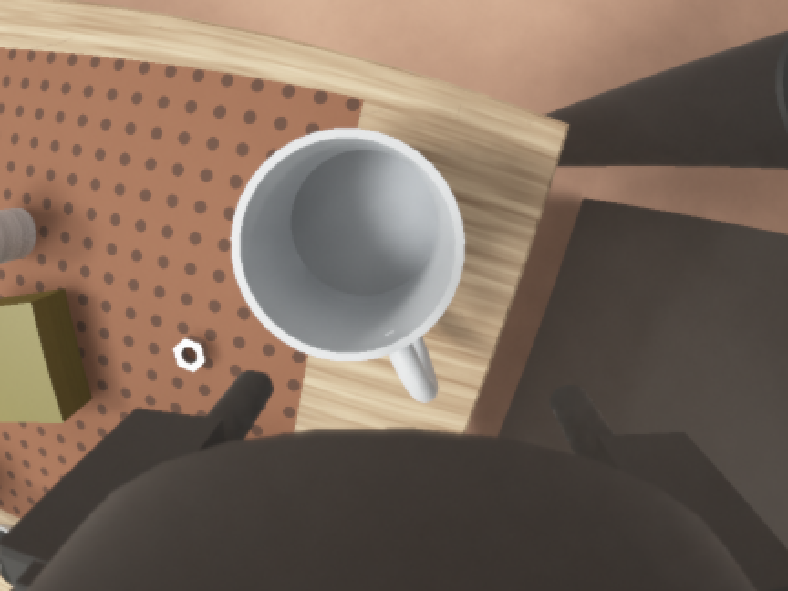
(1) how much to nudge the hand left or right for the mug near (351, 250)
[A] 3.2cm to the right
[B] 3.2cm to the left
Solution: [B]
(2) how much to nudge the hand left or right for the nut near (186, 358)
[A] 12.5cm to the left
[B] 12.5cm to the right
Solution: [A]
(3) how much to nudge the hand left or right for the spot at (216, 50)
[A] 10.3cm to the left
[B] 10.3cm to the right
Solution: [A]
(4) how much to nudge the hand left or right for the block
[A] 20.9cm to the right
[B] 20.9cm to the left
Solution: [B]
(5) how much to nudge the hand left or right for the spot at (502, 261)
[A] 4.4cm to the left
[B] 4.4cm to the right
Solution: [B]
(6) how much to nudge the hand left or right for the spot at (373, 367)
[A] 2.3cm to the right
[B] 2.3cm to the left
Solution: [B]
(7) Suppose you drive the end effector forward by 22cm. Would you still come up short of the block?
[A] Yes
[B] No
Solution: [B]
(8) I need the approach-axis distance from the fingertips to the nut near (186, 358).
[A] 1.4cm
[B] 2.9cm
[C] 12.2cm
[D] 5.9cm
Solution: [C]
